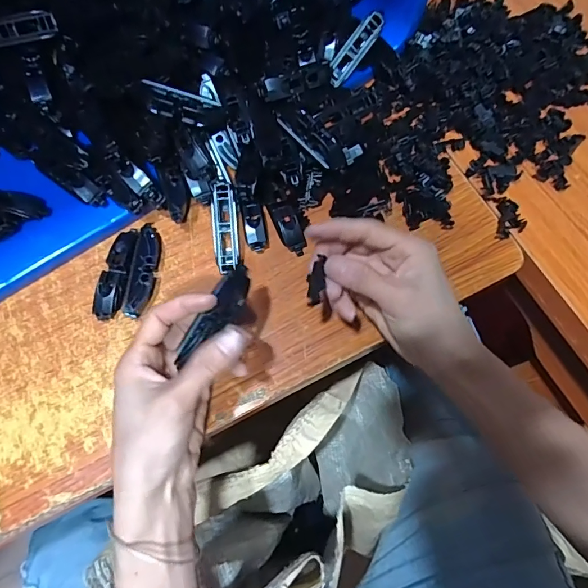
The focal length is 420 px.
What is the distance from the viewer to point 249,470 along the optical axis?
40.4cm

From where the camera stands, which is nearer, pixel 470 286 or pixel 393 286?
pixel 393 286

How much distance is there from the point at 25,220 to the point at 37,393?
141 mm

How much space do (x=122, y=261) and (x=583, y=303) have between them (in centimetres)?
38.4

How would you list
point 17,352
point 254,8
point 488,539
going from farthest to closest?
point 488,539, point 254,8, point 17,352

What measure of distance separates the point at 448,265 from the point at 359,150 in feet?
0.411

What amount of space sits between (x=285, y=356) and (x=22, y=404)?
202mm

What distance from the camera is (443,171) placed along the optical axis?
38.0 centimetres

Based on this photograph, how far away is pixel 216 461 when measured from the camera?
54.1cm

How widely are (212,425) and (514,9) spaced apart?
539mm

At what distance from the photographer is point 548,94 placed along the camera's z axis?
424 millimetres

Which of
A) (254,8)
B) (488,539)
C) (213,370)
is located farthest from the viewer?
(488,539)

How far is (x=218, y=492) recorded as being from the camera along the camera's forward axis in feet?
1.315

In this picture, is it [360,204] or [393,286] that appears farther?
[360,204]

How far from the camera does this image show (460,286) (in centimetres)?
35.3

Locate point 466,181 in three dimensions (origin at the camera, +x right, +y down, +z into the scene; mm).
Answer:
(159, -104, 392)

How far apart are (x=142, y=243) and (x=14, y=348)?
0.130 metres

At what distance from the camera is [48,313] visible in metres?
0.340

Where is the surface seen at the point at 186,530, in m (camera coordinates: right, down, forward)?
(-0.064, 0.142, 0.253)

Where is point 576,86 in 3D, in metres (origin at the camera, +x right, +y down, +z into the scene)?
(0.283, -0.209, 0.426)

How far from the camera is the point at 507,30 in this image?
421 millimetres

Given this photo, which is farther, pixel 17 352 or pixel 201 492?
pixel 201 492

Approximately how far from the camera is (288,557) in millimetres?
616
